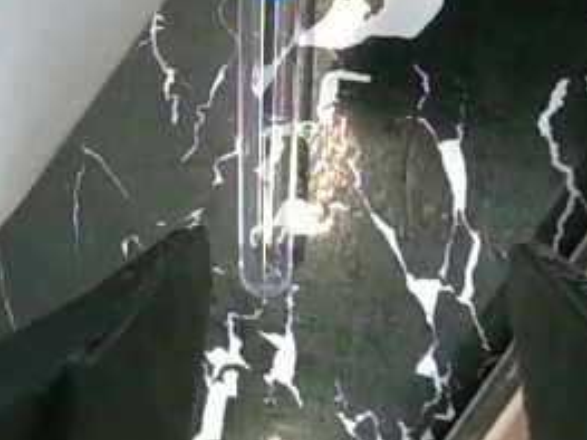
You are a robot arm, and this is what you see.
Which of the spot at 373,398 and the spot at 117,387 is at the greater distance from the camera? Reply in plain English.
Answer: Between the spot at 373,398 and the spot at 117,387, the more distant from the lens is the spot at 373,398.
how far away is the spot at 311,333 from the camera in this shot
Reply in plain English.
Answer: From the lens, the spot at 311,333 is about 21.7 centimetres away.
Could you check which is nearer to the camera, the spot at 246,190 or the spot at 563,405? Reply in plain English.
Answer: Weighing the spot at 246,190 against the spot at 563,405 for camera distance, the nearer is the spot at 563,405.
So how far away from us is the spot at 498,119 in this picture? Reply in plain English.
Answer: The estimated depth of the spot at 498,119 from the camera is 18.0 centimetres.
depth of the spot at 318,345
Reply in plain English.
Answer: The spot at 318,345 has a depth from the camera of 21.7 centimetres.
